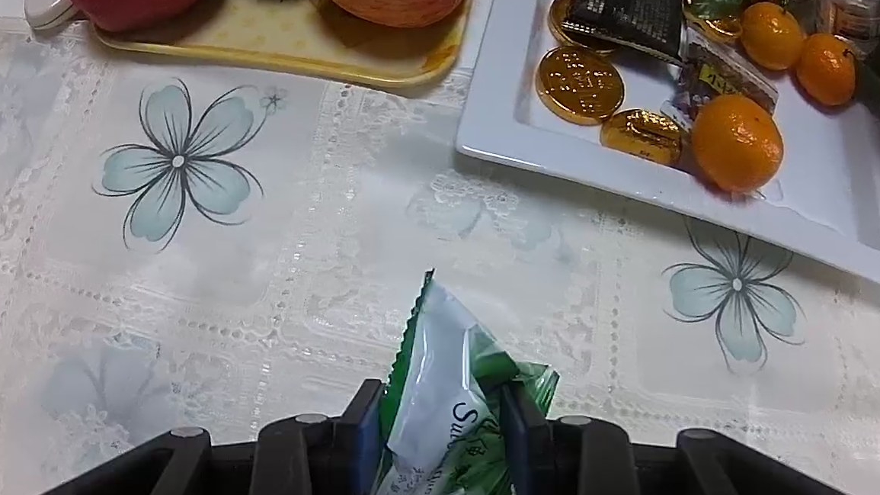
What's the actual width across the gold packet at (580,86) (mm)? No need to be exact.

Approximately 41 mm.

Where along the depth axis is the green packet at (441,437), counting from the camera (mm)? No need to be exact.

It's roughly 133 mm from the lens.

